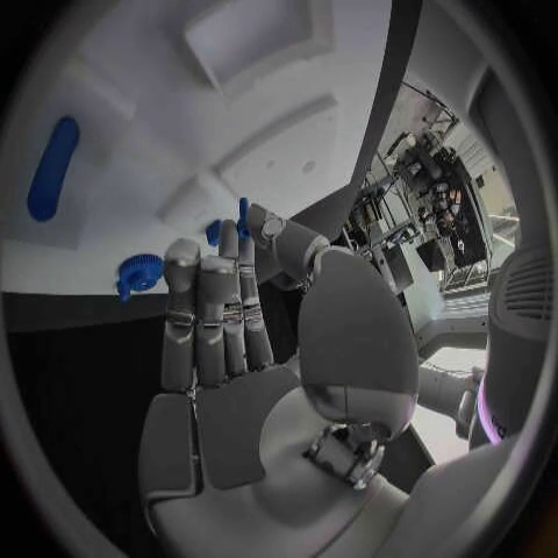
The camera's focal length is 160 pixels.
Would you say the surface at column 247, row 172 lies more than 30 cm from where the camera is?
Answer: no
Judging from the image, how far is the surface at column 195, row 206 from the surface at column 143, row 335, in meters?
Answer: about 0.418 m
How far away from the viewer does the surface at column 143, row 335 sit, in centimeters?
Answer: about 34.7 cm
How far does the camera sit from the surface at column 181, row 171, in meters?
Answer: about 0.097 m
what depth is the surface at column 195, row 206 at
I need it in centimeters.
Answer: about 13.5 cm
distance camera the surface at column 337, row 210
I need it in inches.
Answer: about 13.3 in
